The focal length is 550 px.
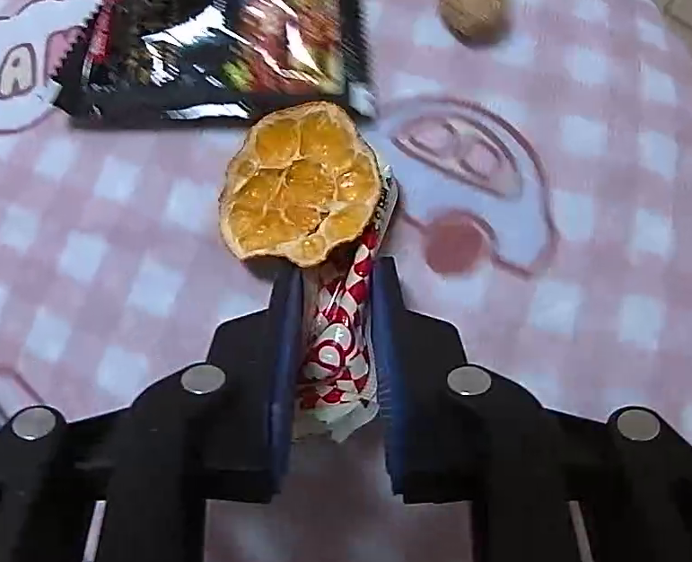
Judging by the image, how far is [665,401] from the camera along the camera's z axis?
122mm

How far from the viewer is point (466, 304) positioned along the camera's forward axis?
0.132m

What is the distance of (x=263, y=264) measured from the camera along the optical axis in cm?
13.7

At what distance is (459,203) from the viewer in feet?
0.454

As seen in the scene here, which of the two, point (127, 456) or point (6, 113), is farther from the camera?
point (6, 113)

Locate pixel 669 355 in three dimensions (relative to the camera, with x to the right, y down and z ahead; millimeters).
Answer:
(81, 24, 125)

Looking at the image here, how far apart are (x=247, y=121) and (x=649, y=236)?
115 millimetres

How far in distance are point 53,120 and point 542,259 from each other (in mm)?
148

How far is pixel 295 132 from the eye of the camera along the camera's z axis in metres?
0.124

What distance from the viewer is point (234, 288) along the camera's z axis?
13.6cm

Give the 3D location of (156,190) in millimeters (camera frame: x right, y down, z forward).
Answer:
(-52, -23, 144)

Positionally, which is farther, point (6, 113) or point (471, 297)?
point (6, 113)

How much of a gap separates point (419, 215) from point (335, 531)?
8.1cm

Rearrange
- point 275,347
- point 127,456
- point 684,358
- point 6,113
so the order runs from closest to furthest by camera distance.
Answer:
point 127,456 → point 275,347 → point 684,358 → point 6,113

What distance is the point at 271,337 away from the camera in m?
0.098

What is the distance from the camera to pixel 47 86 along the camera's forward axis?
0.154m

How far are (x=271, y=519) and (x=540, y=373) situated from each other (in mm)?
71

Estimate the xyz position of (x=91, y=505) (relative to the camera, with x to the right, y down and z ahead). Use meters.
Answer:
(-0.038, 0.038, 0.076)

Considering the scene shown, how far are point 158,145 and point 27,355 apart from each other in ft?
0.232

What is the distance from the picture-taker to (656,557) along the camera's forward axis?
0.054 meters

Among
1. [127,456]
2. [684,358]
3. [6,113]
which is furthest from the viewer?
[6,113]

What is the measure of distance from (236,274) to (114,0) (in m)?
0.090

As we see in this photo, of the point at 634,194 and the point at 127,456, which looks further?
the point at 634,194
